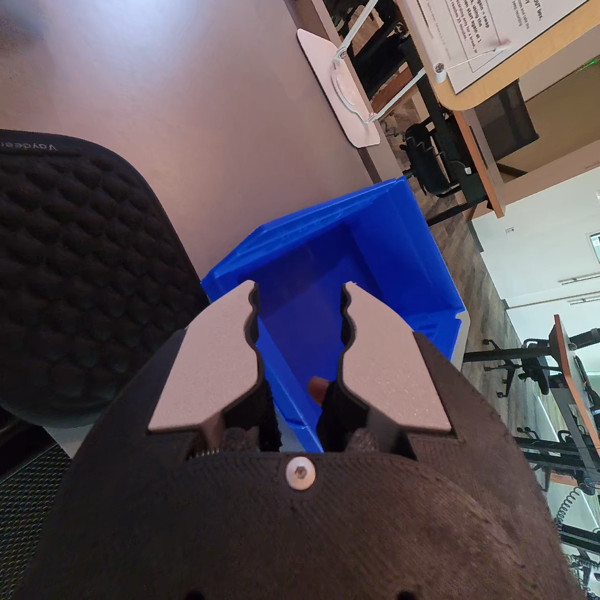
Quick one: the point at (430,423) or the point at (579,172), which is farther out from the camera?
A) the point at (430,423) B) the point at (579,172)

B

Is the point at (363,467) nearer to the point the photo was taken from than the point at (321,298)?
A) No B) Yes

B

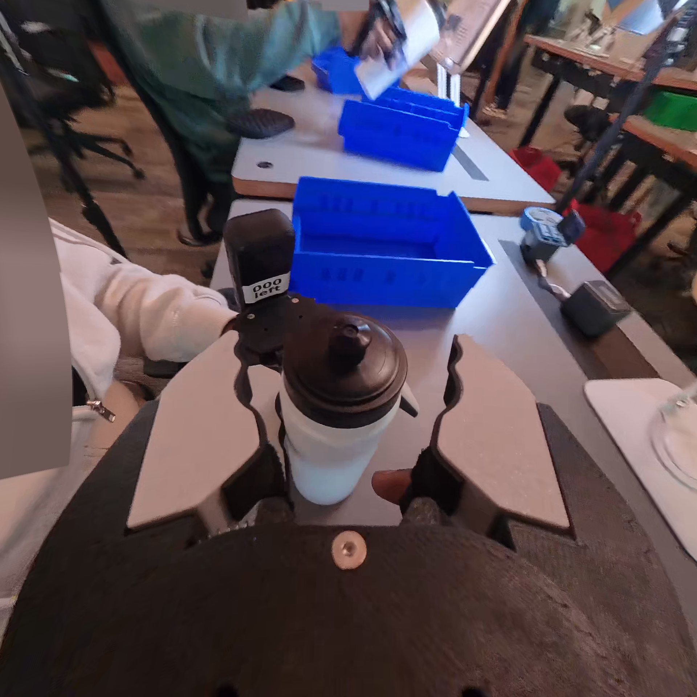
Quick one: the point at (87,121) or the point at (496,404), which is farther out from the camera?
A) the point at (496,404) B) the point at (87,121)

B

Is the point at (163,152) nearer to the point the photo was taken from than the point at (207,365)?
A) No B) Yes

A

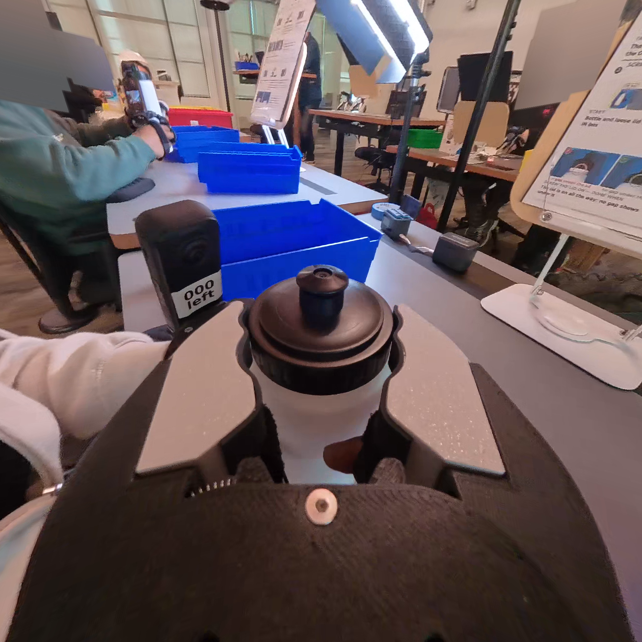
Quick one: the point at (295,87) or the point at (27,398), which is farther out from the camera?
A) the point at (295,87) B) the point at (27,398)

A

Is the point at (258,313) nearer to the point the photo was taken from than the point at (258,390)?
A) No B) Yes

A

